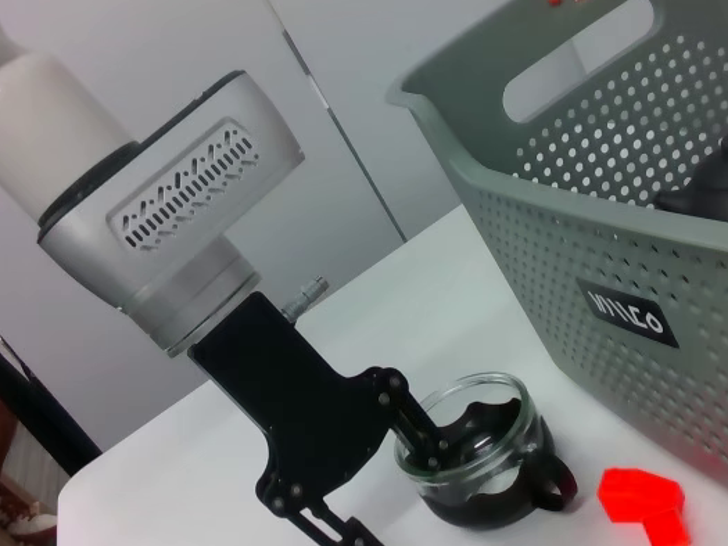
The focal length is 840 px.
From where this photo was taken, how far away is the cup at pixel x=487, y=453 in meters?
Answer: It's 0.401 m away.
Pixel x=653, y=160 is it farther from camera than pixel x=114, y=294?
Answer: yes
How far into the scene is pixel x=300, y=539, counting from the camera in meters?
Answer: I'd estimate 0.495 m.
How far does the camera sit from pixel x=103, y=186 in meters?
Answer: Close to 0.318 m.
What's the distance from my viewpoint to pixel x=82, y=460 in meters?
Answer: About 1.163 m.
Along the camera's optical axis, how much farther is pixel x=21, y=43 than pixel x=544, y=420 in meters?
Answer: That's about 0.296 m.
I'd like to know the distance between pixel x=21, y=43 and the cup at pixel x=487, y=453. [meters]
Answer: That's roughly 0.585 m.
